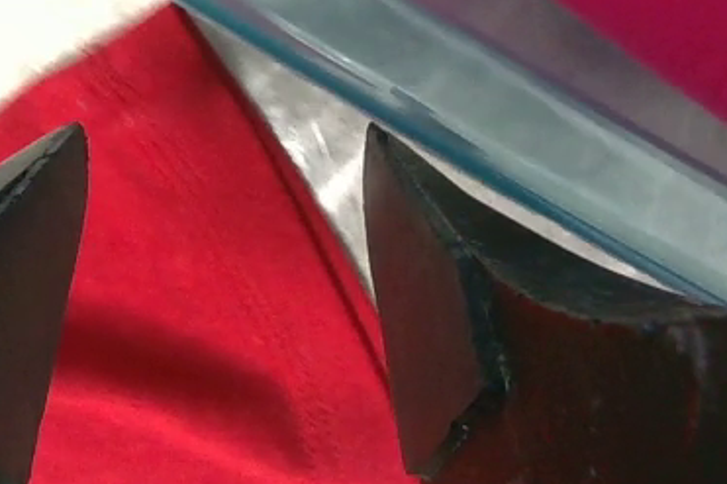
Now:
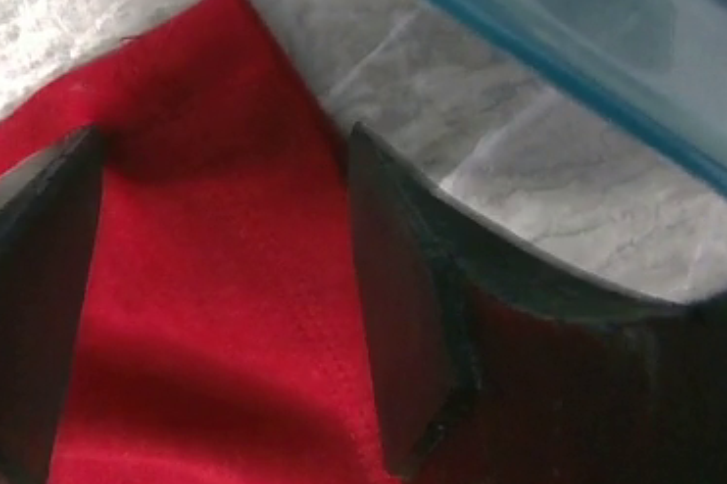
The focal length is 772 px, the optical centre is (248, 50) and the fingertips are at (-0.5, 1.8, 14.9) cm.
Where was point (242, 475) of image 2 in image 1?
[189, 425]
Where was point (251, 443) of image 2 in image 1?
[197, 398]
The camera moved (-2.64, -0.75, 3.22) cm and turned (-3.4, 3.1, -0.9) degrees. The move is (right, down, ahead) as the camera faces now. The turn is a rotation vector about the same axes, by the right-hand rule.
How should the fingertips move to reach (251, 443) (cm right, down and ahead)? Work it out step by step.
Same point in image 1: (197, 398)
Lens distortion: small
Without the rotation = (197, 398) rotated by (3.4, -3.1, 0.9) degrees = (152, 345)
Disparity in x = 152 − 251 = -99 px
Pixels from centre = 152 − 248 = -96 px
Depth = (focal length × move right − pixels from centre × move ahead) / disparity = (772 × (-2.64) − (-96) × 3.22) / (-99) = (-2038.08 − (-309.12)) / (-99) = -1728.96 / (-99) = 17.5 cm
Right of the camera = (x − centre x) × depth / focal length = (251 − 248) × 17.5 / 772 = 0.1 cm
Down from the camera = (y − centre y) × depth / focal length = (443 − 50) × 17.5 / 772 = 8.9 cm
Offset = (right, down, depth) − fingertips = (0.1, 8.9, 17.5) − (-0.5, 1.8, 14.9) = (0.6, 7.1, 2.6) cm
Between the fingers? no
